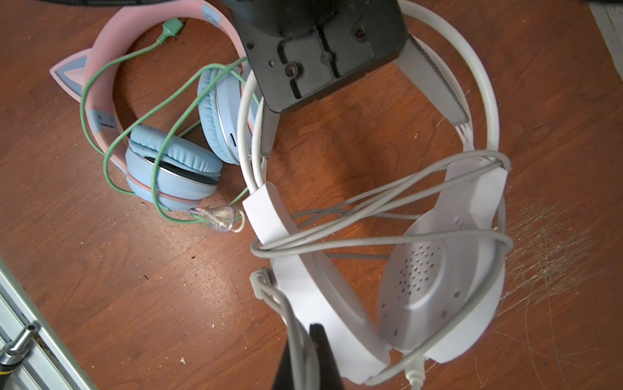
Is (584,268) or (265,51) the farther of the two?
(584,268)

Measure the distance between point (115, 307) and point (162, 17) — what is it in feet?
1.006

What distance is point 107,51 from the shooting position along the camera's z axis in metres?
0.257

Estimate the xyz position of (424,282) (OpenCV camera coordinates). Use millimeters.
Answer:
(73, 53, 180)

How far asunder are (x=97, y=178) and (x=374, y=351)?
12.83 inches

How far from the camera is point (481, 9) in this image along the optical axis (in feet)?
0.974

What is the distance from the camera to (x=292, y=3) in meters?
0.091

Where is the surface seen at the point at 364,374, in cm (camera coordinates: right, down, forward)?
(3.1, 9.9, 16.5)

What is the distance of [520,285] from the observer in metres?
0.340

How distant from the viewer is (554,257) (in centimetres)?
33.8

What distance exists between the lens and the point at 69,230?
306 mm

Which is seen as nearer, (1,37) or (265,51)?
(265,51)

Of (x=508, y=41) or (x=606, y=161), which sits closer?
(x=508, y=41)

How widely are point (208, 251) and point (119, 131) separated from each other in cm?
15.6

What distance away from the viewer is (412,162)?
31.4cm

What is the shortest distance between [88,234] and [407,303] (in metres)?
0.343

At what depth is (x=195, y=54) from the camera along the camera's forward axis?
28.7 cm

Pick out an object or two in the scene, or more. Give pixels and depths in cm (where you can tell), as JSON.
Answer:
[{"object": "white cable", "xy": [358, 217]}, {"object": "white headphones", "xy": [428, 280], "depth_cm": 17.8}]
